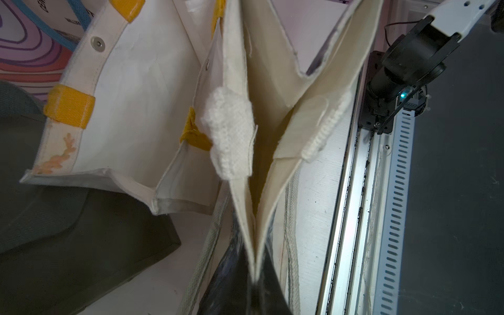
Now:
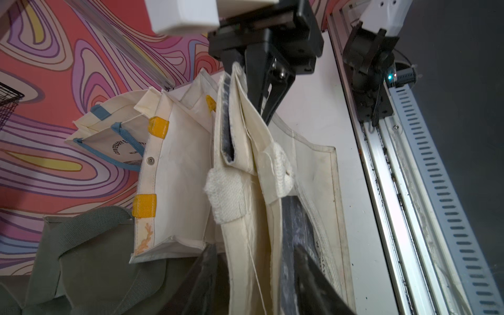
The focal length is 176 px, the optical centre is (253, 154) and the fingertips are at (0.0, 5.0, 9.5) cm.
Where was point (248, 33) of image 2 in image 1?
out of view
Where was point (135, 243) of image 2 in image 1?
[38, 156]
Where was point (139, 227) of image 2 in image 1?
[52, 134]
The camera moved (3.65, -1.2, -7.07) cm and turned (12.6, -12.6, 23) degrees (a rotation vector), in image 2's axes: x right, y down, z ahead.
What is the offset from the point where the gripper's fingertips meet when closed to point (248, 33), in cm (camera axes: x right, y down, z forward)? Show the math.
Match in image 1: out of view, so can't triangulate
Depth by eye ≈ 15.1 cm
Right of the camera ≈ -0.4 cm
Down from the camera ≈ -9.7 cm
From the fingertips = (right, down, depth) − fingertips = (-0.4, -9.7, 15.1) − (0.0, 5.0, 9.5) = (-0.4, -14.7, 5.6) cm
Between the fingers? no
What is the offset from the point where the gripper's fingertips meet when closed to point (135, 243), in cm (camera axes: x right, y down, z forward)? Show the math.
Match in image 1: (38, 156)
Lens distortion: small, but non-square pixels can throw off triangulation
Depth by eye ≈ 26.5 cm
Right of the camera ≈ -17.8 cm
Down from the camera ≈ 12.5 cm
From the fingertips = (right, down, depth) − fingertips = (-17.8, 12.5, 26.5) − (0.0, 5.0, 9.5) = (-17.8, 7.5, 17.0) cm
Between the fingers? no
